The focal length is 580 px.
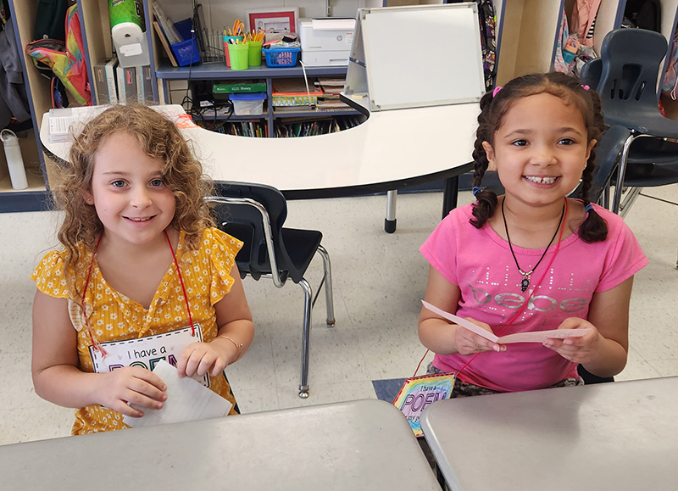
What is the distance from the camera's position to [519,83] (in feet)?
3.53

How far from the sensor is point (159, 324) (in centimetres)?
103

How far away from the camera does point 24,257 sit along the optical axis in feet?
8.96

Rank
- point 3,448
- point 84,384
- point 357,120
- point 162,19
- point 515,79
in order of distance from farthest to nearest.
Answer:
point 357,120, point 162,19, point 515,79, point 84,384, point 3,448

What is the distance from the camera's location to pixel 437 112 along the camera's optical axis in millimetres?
2441

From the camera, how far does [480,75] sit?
2.56 metres

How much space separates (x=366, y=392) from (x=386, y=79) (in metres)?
1.31

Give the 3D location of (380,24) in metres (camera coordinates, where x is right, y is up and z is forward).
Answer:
(0.17, 0.92, 2.41)

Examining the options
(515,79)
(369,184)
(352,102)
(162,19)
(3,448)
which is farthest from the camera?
(162,19)

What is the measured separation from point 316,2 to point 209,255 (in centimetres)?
296

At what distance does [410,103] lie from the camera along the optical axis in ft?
8.10

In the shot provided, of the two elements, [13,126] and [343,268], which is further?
[13,126]

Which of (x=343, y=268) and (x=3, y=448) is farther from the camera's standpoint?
(x=343, y=268)

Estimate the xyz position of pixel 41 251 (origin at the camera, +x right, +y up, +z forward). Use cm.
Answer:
(-143, -3, 277)

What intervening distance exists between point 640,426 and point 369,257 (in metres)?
2.09

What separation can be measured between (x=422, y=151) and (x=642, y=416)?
1.40 m

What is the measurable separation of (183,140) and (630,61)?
2353 millimetres

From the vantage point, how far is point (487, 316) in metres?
1.13

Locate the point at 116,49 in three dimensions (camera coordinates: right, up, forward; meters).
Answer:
(-1.21, 1.06, 3.13)

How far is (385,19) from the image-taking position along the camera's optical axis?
2.42 meters

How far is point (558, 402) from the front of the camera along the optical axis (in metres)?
0.76

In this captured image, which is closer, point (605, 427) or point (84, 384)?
point (605, 427)

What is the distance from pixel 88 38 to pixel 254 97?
91 centimetres
